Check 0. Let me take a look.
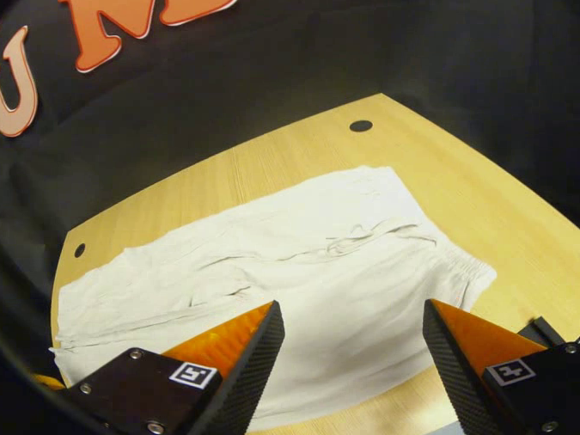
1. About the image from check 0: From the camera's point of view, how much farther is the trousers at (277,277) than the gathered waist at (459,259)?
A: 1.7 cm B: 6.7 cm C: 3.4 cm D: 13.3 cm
B
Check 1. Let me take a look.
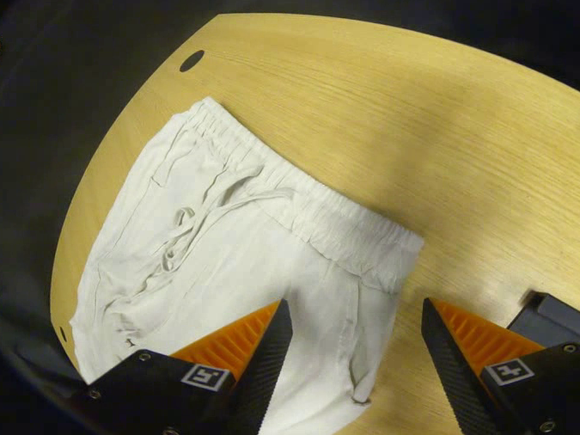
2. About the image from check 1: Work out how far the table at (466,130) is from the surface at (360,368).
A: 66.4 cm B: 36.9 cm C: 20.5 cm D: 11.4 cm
C
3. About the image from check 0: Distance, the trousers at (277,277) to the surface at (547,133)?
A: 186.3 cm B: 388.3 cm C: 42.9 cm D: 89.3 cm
D
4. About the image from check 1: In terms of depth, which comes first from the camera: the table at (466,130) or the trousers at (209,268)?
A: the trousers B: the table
B
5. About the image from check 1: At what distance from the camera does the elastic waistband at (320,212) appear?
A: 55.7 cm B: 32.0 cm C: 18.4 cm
C
